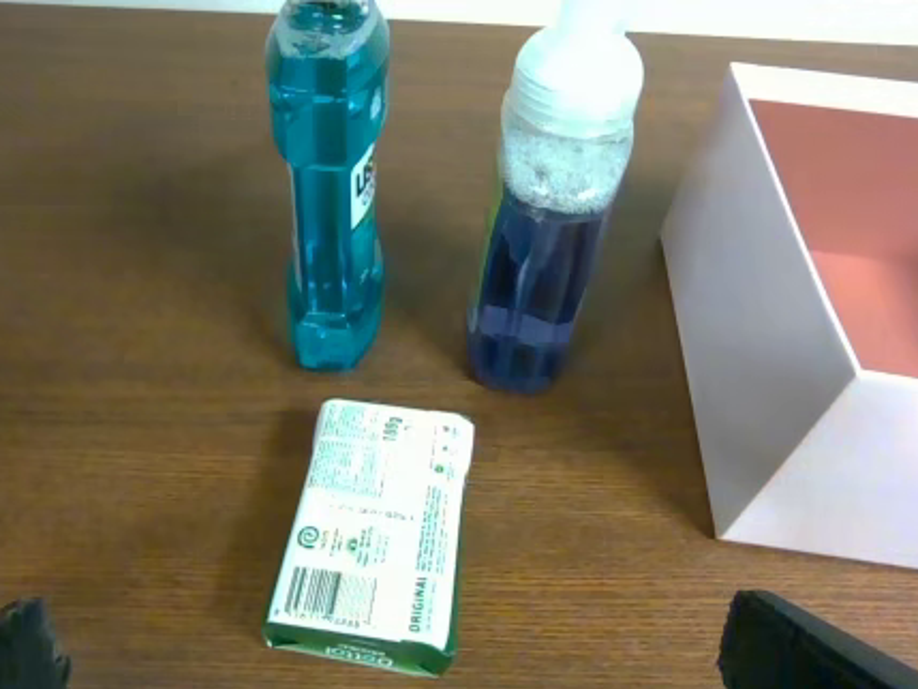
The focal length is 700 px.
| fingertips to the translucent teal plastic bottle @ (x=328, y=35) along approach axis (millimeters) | 157 |
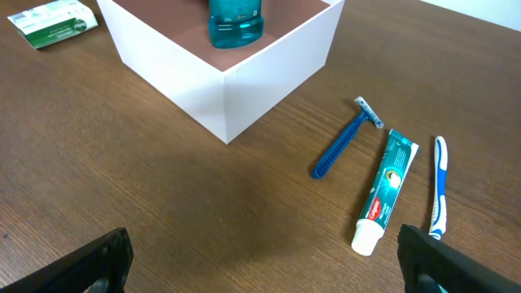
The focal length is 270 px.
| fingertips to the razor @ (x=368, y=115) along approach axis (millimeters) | 221 |
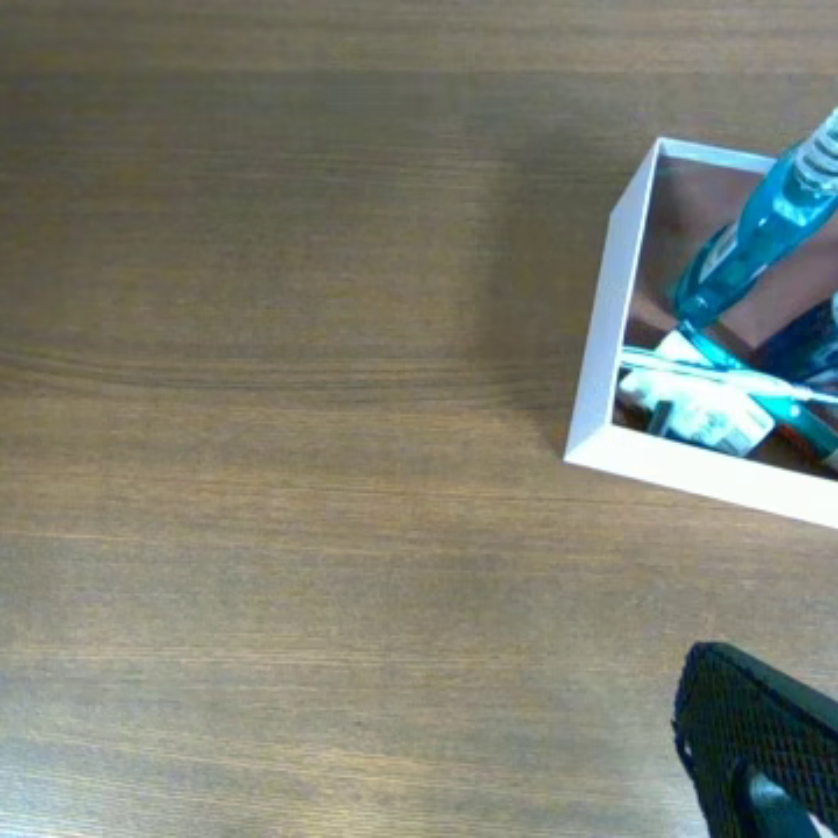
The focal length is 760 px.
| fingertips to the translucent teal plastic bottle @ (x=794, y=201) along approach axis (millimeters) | 338 |
